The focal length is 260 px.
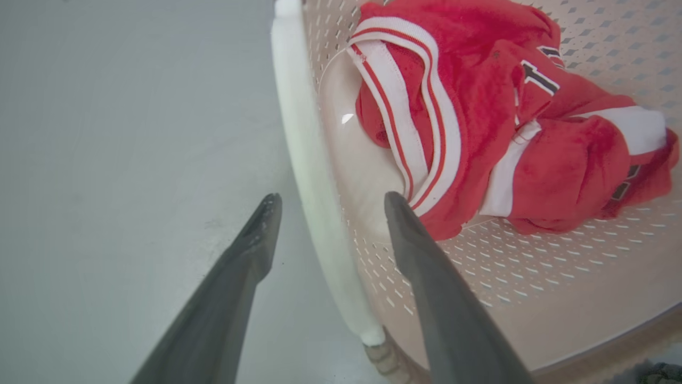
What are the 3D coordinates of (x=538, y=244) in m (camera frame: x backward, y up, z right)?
(-0.220, -0.052, 0.172)

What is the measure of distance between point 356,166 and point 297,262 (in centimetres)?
12.0

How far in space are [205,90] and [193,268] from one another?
179 mm

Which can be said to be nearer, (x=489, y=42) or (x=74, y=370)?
(x=489, y=42)

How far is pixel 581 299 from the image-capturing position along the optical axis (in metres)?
0.16

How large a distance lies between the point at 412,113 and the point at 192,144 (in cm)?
20.9

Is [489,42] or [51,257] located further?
[51,257]

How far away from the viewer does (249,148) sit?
26.1 centimetres

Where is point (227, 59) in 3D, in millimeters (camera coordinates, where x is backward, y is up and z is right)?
(-249, 120, -108)

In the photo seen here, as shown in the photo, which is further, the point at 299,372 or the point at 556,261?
the point at 299,372

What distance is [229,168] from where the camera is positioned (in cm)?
26.1

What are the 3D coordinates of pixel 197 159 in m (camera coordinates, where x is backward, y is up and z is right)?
(-0.257, 0.024, -0.141)

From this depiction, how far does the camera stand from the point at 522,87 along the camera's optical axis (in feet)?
0.61

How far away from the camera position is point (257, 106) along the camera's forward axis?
25.7 centimetres

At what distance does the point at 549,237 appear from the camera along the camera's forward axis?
0.22 m

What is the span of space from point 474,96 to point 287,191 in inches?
7.32

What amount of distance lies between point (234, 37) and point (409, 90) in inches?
6.87

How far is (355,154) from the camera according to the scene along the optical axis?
251 mm

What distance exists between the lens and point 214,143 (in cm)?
25.7

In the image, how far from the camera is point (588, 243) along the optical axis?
204 mm

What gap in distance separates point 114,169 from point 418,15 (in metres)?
0.31
